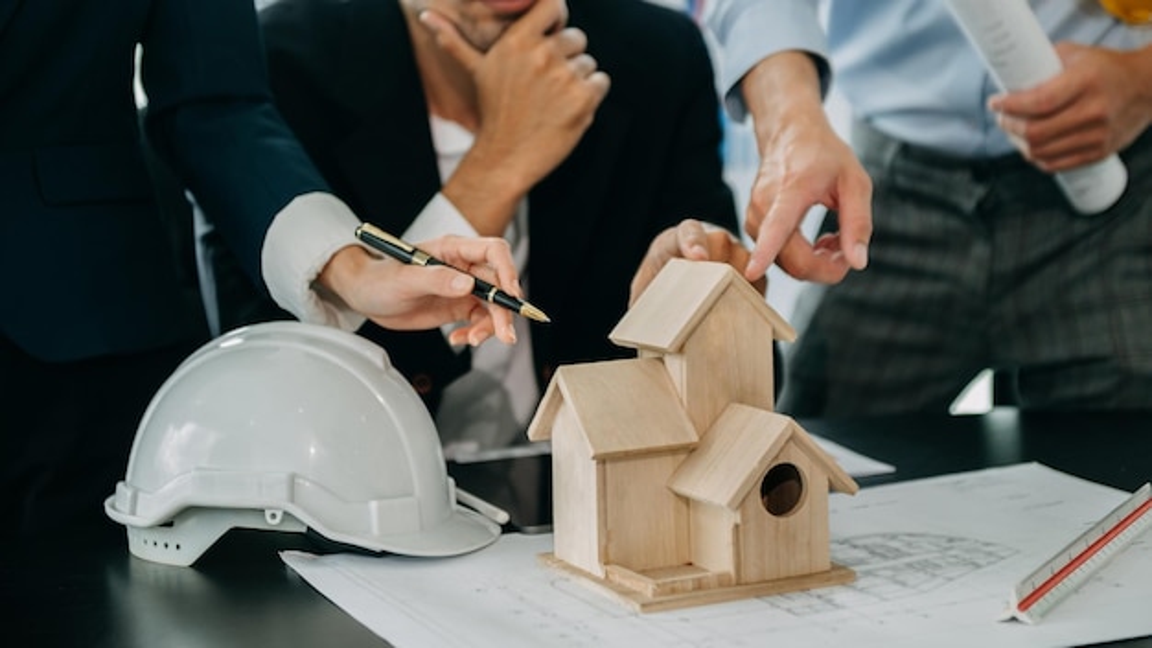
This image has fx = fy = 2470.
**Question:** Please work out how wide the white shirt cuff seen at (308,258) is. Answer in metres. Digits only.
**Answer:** 0.097

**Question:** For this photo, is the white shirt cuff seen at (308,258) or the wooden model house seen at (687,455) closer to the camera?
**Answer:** wooden model house

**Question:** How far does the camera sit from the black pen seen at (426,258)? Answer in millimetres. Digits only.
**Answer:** 1727

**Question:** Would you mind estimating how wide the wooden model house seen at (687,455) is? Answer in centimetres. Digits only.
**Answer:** 21.6

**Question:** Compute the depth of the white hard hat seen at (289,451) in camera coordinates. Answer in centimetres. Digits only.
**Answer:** 163.7

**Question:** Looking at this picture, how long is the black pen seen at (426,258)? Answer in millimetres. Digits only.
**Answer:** 151

